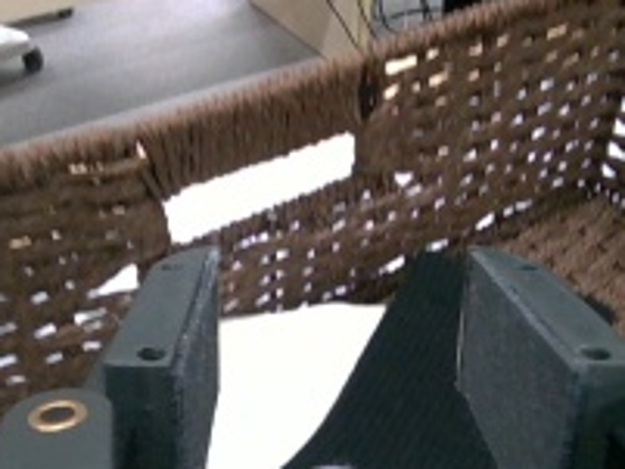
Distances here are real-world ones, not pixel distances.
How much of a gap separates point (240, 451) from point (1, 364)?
0.083 m

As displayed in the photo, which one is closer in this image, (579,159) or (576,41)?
(576,41)

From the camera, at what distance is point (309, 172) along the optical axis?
0.244 meters

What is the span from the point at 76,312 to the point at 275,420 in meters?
0.076

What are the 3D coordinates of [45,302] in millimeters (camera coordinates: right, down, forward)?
(-86, 22, 211)

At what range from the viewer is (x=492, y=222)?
317 millimetres

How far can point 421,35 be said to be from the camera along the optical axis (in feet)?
0.802

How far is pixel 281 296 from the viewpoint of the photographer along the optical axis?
26.3 cm

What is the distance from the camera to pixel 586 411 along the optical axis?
73mm

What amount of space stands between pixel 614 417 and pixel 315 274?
0.644 ft

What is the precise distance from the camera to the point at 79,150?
19.3 centimetres

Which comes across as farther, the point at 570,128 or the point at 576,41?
the point at 570,128

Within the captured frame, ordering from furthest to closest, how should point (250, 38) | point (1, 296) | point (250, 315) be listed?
point (250, 38), point (250, 315), point (1, 296)

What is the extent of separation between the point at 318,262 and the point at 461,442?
8.9cm

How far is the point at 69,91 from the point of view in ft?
5.587

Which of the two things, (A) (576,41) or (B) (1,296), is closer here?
(B) (1,296)

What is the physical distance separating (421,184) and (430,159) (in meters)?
0.011

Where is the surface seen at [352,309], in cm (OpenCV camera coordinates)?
(1.5, 2.9, 25.9)

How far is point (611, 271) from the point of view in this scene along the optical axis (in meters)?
0.305

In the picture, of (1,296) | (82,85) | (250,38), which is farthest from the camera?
(250,38)

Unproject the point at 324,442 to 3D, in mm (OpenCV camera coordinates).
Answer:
(4, 67, 213)

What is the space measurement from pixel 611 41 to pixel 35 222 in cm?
24.4

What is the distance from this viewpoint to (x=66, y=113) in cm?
161.7
